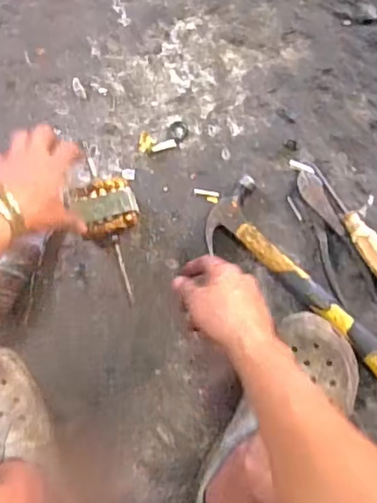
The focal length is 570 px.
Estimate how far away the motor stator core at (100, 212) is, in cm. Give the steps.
Edge pixels: (73, 214), (131, 188)
True size ~ 7.5 cm
Apparent size = sqrt((131 - 73)**2 + (214 - 188)**2) = 64 px
Depth = focal length * true size / apparent size = 570 * 7.5 / 64 = 66.8 cm
